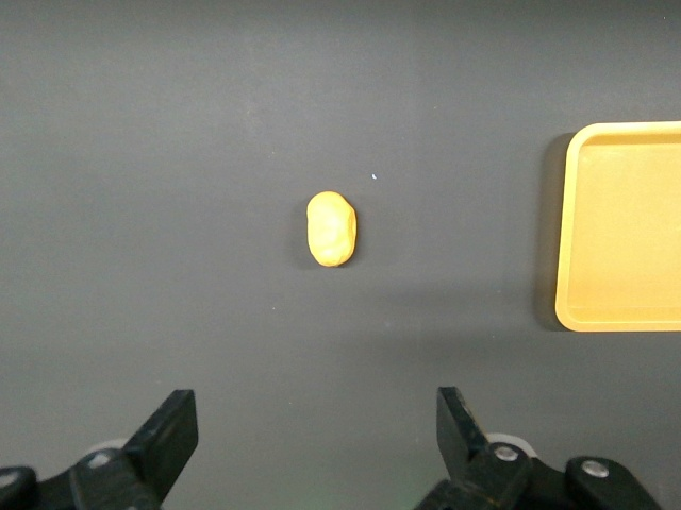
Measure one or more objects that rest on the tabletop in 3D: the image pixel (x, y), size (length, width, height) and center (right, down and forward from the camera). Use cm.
- yellow clay lump: [331, 220], [8.9, 5.9, 4.8], [-1.0, -3.5, 52.9] cm

